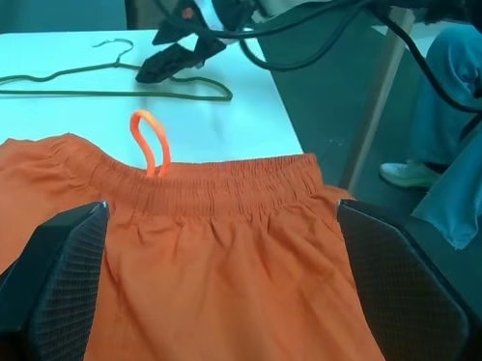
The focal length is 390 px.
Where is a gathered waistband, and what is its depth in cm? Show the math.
Pixel: (263, 184)
Edge pixels: (71, 170), (316, 191)
Size in the image = √((316 − 71)² + (191 − 170)²) = 246 px
True size ≈ 17.2 cm
Distance = focal length × true size ÷ size in the image = 390 × 17.2 ÷ 246 = 27.3 cm
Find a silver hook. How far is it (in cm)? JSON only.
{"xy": [114, 40], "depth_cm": 58.7}
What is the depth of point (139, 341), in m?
0.185
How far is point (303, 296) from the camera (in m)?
0.208
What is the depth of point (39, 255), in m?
0.072
